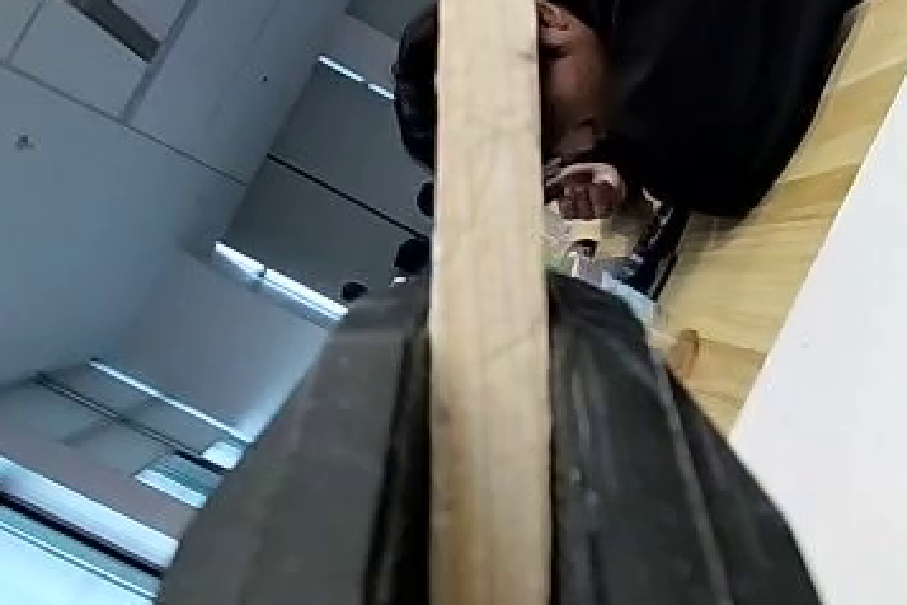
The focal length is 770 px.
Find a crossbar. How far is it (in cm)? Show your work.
Location: (489, 64)
Endpoints: (436, 137), (540, 136)
Size in the image = √((540 − 436)² + (137 − 136)²) = 104 px
True size ≈ 1.2 cm
Distance from the camera = focal length × true size ÷ size in the image = 770 × 1.2 ÷ 104 = 8.9 cm
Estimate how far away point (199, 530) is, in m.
0.061
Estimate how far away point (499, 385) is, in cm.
7.7
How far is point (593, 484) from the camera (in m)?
0.062
